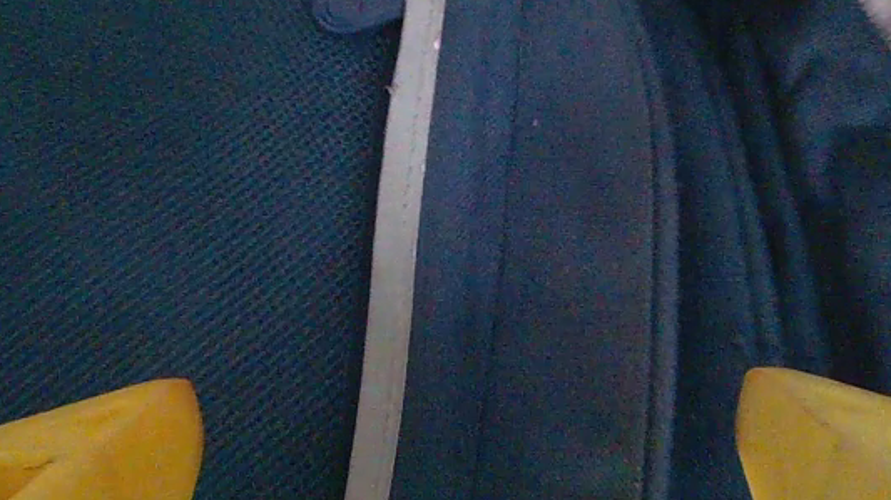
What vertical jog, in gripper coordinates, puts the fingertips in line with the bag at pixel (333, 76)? up: 3.0cm
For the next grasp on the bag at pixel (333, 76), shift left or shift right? left
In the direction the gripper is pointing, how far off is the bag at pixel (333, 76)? approximately 6.3cm
